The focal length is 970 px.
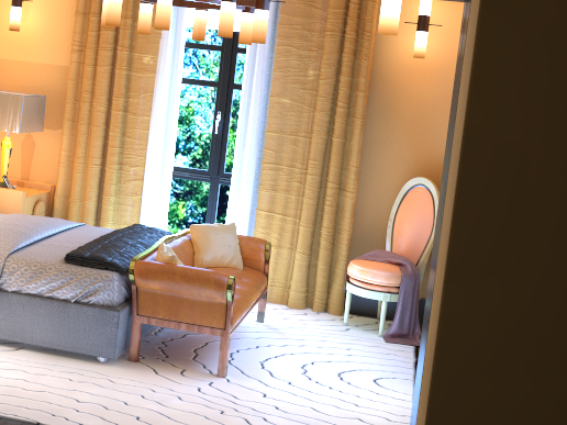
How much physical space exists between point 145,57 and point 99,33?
0.43 metres

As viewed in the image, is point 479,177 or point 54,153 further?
point 54,153

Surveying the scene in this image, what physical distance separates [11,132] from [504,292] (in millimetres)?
5268

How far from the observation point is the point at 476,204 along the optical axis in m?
2.89

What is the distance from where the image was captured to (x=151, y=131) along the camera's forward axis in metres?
7.75

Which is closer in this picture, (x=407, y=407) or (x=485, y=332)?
(x=485, y=332)

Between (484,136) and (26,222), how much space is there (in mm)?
4230

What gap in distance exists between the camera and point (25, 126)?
24.4ft

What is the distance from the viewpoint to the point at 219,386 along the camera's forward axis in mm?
5494

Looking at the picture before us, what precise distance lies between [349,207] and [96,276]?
258cm

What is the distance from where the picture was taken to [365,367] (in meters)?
6.30

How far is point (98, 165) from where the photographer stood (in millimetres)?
7786

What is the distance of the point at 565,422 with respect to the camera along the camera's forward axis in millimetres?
2931

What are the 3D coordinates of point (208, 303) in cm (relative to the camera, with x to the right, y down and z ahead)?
(-43, 52, 562)

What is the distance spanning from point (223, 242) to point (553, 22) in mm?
4266

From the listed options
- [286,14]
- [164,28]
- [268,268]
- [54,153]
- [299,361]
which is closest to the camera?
[164,28]

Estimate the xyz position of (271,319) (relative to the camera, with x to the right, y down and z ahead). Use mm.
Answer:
(-90, 779, 7247)

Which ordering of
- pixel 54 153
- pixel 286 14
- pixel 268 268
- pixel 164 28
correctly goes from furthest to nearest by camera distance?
pixel 54 153, pixel 286 14, pixel 268 268, pixel 164 28

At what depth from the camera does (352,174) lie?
754 centimetres

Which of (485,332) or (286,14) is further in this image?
(286,14)

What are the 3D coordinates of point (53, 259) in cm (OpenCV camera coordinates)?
(-136, 28, 570)

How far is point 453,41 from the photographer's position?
7533mm

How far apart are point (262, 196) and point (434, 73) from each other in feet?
5.35
